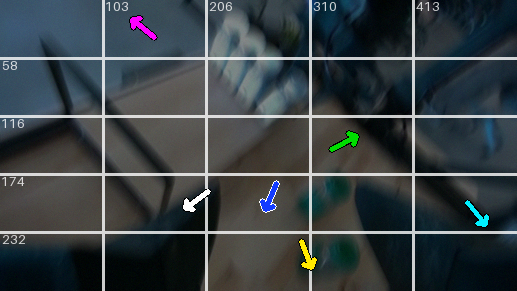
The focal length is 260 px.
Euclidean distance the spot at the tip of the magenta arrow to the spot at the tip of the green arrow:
1.651 metres.
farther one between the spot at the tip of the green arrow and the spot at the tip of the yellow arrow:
The spot at the tip of the green arrow.
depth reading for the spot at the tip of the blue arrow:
0.471 metres.
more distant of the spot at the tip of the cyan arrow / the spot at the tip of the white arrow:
The spot at the tip of the cyan arrow.
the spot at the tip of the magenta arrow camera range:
1.660 metres.
